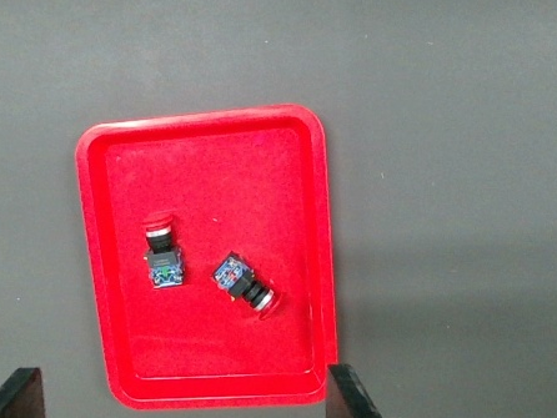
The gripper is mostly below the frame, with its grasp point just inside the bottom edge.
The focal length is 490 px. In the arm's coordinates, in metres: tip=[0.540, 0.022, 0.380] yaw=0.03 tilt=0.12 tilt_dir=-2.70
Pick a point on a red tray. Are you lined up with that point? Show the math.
Red tray: at (226, 160)
Spot straight below the gripper: (246, 224)
Error right in the image ≈ -0.021 m
Error up in the image ≈ 0.072 m
Image right, in the arm's axes = (cos(yaw), sin(yaw)) = (cos(0.03), sin(0.03)) = (1.000, 0.030)
Image up, in the arm's axes = (-sin(yaw), cos(yaw)) = (-0.030, 1.000)
Move = error right × image right + error up × image up = -0.021 × (1.000, 0.030) + 0.072 × (-0.030, 1.000) = (-0.023, 0.071) m
New position = tip + move = (0.540, 0.022) + (-0.023, 0.071) = (0.517, 0.093) m
Distance to move = √((-0.023)² + 0.071²) = 0.075 m
Lined up (within 0.02 m)? 0.075 ≥ 0.02, so no
